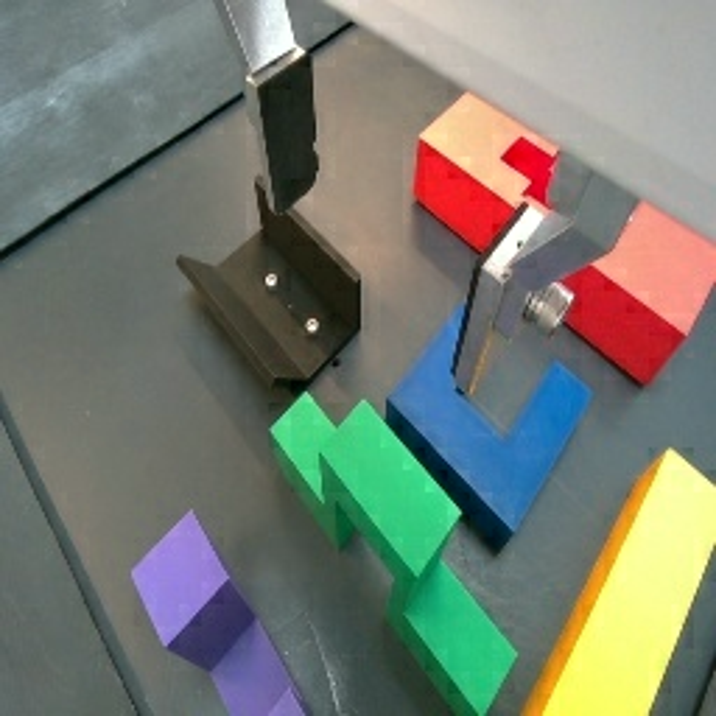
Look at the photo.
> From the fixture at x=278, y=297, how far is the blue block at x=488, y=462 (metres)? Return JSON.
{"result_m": 0.191}
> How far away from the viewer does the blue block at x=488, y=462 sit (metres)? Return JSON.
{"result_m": 0.274}
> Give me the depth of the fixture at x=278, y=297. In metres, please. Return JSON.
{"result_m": 0.362}
